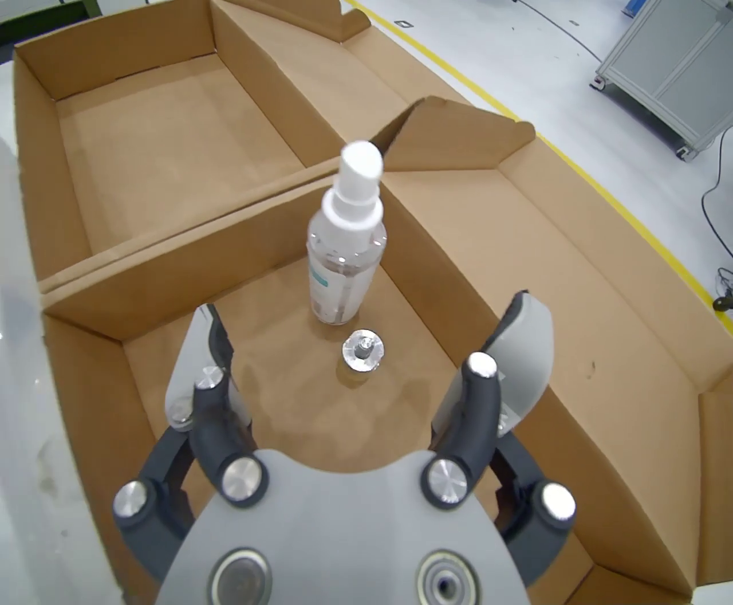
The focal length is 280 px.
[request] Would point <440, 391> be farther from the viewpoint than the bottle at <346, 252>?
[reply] Yes
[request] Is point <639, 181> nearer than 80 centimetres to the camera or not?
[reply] No
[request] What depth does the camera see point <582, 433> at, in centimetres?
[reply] From the viewpoint of this photo, point <582, 433> is 14 centimetres away.
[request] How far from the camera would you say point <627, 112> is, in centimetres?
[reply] In camera coordinates, point <627, 112> has a depth of 201 centimetres.
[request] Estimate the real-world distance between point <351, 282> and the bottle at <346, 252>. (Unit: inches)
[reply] Point <351, 282> and the bottle at <346, 252> are 1 inch apart.
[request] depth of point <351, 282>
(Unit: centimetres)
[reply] Point <351, 282> lies at roughly 15 centimetres from the camera.
